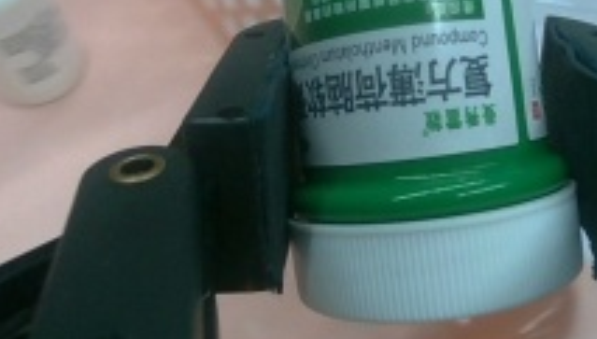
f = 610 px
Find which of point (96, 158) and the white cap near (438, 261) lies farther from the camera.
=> Point (96, 158)
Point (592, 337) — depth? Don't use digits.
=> Eleven centimetres
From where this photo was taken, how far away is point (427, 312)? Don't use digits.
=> Eight centimetres
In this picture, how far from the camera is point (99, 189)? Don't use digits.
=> Eight centimetres
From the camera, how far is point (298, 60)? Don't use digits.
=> Ten centimetres
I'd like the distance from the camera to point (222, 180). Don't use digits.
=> Eight centimetres
